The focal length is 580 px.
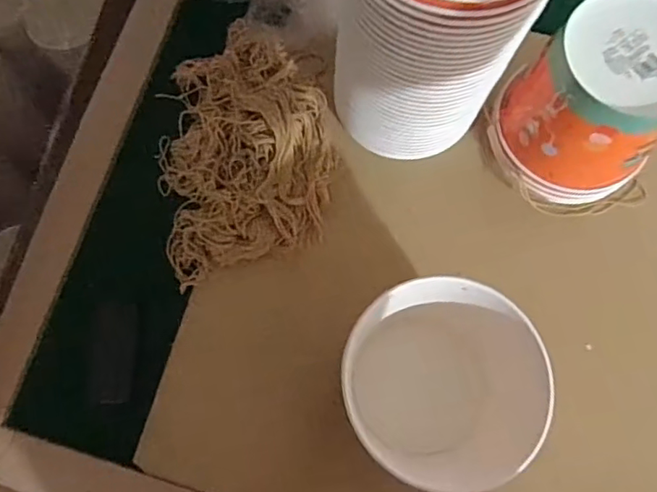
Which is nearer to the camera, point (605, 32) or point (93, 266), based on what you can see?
point (605, 32)

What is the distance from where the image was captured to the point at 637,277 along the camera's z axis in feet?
2.288

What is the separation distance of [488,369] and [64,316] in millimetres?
436

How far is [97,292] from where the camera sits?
601 millimetres

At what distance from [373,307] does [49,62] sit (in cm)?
91.8

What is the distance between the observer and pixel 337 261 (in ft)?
2.042

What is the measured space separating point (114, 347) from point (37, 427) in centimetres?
10.4

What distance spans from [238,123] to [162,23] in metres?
0.184

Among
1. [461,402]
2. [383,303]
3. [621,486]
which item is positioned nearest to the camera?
[383,303]

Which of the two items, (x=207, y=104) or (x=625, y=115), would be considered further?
(x=207, y=104)

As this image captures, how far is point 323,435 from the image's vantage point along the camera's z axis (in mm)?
606

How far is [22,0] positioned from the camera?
1.060 metres

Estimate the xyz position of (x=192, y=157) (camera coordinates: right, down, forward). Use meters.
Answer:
(-0.146, -0.095, 0.610)

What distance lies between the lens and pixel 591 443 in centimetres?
71.2

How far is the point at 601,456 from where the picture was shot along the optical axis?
27.74 inches

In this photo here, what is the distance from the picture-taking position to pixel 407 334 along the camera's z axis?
0.602 m

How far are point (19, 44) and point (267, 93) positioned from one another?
694 mm

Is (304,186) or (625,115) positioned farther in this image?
(304,186)

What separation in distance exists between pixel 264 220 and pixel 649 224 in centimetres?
43.2

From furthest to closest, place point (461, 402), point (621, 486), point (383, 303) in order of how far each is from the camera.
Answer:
point (621, 486), point (461, 402), point (383, 303)

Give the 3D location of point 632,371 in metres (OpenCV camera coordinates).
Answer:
(0.350, 0.145, 0.701)

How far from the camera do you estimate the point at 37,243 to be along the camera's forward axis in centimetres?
62.1

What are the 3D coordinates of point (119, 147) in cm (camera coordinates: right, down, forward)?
(-23.4, -11.0, 63.3)
